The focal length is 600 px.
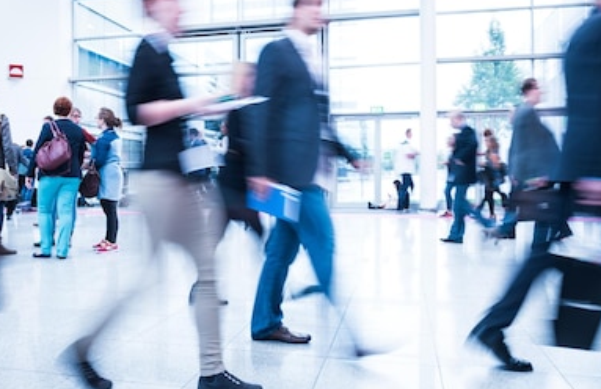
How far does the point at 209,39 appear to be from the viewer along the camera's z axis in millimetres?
14898

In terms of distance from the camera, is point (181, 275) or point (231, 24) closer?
point (181, 275)

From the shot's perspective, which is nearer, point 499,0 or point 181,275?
point 181,275

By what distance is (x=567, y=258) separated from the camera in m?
2.36

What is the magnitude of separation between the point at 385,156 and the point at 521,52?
3.63 meters

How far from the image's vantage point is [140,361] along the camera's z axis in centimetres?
274

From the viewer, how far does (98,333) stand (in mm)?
2173

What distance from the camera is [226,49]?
14728 millimetres

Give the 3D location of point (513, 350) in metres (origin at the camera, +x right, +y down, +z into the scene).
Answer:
(1.05, 0.77, 3.01)

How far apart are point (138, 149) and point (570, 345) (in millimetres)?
1771

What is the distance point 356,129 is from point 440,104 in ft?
6.54

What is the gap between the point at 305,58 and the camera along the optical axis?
2.51m

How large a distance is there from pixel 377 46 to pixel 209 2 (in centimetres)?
422

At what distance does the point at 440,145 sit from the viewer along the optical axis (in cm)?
1341

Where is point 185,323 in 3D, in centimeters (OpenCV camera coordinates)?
(-67, 76, 346)

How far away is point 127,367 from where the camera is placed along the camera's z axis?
264 cm

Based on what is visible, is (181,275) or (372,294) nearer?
(372,294)

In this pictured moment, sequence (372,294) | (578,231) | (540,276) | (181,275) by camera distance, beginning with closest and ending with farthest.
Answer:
(540,276)
(372,294)
(181,275)
(578,231)

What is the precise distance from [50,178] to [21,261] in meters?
0.97

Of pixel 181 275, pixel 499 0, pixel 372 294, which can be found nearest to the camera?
pixel 372 294

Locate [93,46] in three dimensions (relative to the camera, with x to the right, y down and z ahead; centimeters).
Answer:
(-525, -375, 1500)

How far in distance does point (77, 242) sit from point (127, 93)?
19.6 feet

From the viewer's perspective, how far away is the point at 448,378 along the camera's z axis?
8.38 feet
